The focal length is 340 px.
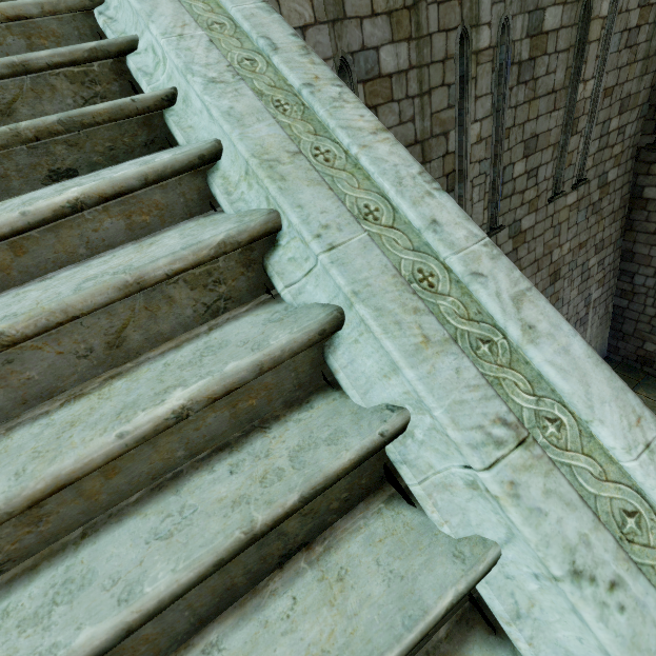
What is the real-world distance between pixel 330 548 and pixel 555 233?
32.9 ft

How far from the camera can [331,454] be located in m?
0.91

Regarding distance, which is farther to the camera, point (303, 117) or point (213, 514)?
point (303, 117)

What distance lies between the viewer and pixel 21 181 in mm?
1236

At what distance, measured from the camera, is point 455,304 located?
3.37 ft

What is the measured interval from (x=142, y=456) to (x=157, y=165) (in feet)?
3.15

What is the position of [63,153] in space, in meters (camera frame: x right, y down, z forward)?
(-1.00, -0.66, 1.27)

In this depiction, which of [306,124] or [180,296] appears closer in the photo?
[180,296]

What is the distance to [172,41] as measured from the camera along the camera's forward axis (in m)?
1.28

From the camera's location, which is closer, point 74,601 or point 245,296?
point 74,601

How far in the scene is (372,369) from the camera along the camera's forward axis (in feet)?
3.34

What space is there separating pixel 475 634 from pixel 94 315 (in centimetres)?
137

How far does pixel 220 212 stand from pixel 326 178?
43 centimetres

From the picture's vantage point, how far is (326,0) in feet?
12.8

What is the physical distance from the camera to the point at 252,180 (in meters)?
1.19

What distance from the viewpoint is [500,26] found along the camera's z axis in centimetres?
528

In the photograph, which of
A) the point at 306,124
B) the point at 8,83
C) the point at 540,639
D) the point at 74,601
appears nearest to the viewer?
the point at 74,601

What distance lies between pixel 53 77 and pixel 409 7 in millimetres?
4922

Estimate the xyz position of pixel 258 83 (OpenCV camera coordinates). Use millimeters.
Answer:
(-271, -952, 1306)

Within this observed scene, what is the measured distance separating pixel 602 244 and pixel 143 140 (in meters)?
12.5

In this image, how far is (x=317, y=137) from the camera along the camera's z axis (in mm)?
1233

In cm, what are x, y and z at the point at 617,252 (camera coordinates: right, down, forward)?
(912, -239, 1059)

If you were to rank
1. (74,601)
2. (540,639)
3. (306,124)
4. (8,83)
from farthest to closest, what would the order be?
(8,83) > (306,124) > (540,639) > (74,601)
